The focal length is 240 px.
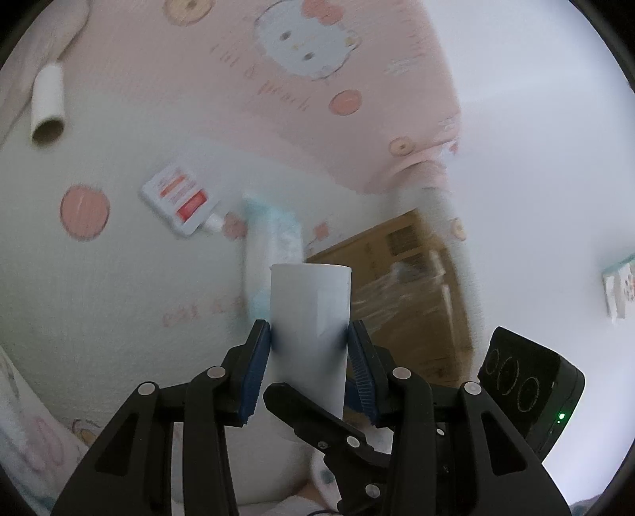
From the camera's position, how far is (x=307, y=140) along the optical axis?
42.8 cm

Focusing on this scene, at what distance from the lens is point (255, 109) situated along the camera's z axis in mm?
327

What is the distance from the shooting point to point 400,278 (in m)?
0.25

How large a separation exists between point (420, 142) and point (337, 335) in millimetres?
589

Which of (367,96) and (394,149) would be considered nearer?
(367,96)

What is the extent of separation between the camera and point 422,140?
515 mm

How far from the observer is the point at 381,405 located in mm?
68

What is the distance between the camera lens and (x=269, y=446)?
0.21 m

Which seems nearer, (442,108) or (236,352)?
(236,352)

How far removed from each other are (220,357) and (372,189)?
1.712 ft

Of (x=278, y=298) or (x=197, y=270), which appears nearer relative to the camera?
(x=278, y=298)

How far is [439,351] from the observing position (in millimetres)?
225

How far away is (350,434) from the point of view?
0.308 ft

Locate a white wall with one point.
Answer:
[535,139]

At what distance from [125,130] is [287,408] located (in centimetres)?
31.0

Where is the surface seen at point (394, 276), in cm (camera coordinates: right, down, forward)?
(9.1, 1.5, 25.5)

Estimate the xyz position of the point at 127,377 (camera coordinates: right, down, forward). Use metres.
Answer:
(-0.151, 0.094, 0.141)

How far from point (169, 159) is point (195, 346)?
8.26 inches
